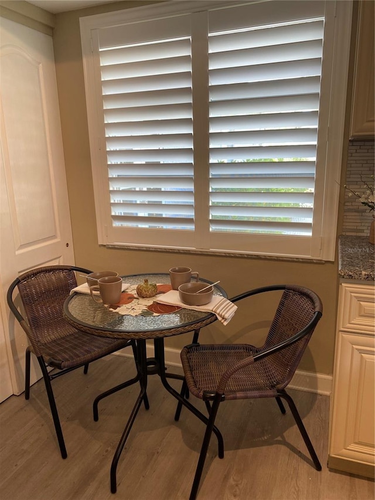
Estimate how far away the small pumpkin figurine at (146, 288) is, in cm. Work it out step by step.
Edges: (136, 289), (157, 289)
Real size: about 10.5 cm
Size in the image = 157 - 136 = 21 px
Focal length: about 360 px
Depth = focal length * real size / size in the image = 360 * 10.5 / 21 = 180.0 cm
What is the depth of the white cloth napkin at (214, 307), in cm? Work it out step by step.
Edges: (161, 294), (232, 318)
Real size: about 33.0 cm
Size in the image = sqrt((232 - 161)^2 + (318 - 294)^2) = 75 px
Depth = focal length * real size / size in the image = 360 * 33.0 / 75 = 158.4 cm
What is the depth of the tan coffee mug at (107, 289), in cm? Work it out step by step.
Edges: (109, 276), (108, 306)
Real size: about 13.6 cm
Size in the image = sqrt((109 - 108)^2 + (306 - 276)^2) = 30 px
Depth = focal length * real size / size in the image = 360 * 13.6 / 30 = 163.2 cm
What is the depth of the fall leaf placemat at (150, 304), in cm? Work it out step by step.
Edges: (110, 309), (179, 306)
Real size: about 31.4 cm
Size in the image = sqrt((179 - 110)^2 + (309 - 306)^2) = 69 px
Depth = focal length * real size / size in the image = 360 * 31.4 / 69 = 163.8 cm
